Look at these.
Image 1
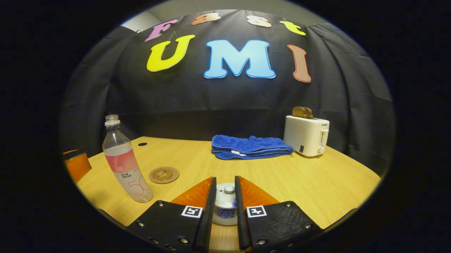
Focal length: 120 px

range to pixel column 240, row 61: 538 mm.
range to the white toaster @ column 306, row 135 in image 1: 369 mm.
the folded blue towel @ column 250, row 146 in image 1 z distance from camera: 465 mm.
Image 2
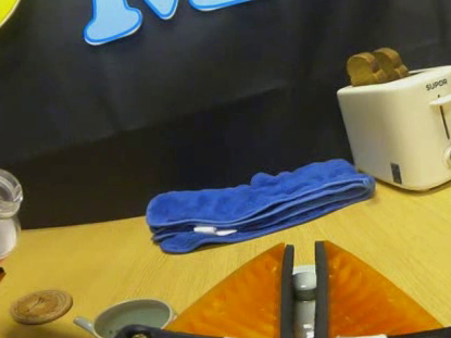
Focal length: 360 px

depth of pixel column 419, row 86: 362 mm.
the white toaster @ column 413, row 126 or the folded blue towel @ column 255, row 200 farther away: The folded blue towel.
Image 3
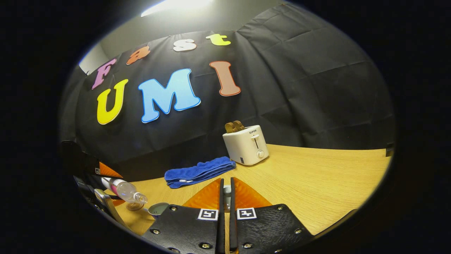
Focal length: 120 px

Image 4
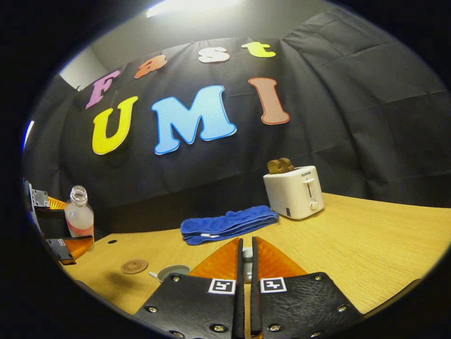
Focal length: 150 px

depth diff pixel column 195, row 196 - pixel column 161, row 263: 344 mm.
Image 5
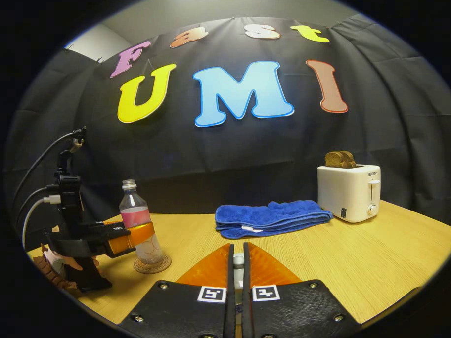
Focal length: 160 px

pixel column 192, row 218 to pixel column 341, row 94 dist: 949 mm.
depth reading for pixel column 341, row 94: 535 mm.
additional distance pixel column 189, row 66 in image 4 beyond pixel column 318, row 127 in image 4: 115 mm.
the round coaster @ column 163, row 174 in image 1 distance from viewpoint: 269 mm.
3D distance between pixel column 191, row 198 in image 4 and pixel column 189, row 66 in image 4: 921 mm.
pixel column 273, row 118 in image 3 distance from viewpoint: 696 mm.
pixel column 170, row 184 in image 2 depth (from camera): 699 mm.
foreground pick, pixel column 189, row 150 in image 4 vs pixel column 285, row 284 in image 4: Pixel column 285, row 284 in image 4.
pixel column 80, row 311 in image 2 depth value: 361 mm.
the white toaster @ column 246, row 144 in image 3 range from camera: 438 mm.
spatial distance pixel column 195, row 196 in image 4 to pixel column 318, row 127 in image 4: 718 mm.
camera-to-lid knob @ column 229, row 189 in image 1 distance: 134 mm.
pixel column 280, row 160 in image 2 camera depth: 680 mm.
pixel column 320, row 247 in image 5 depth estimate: 257 mm.
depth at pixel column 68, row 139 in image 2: 680 mm.
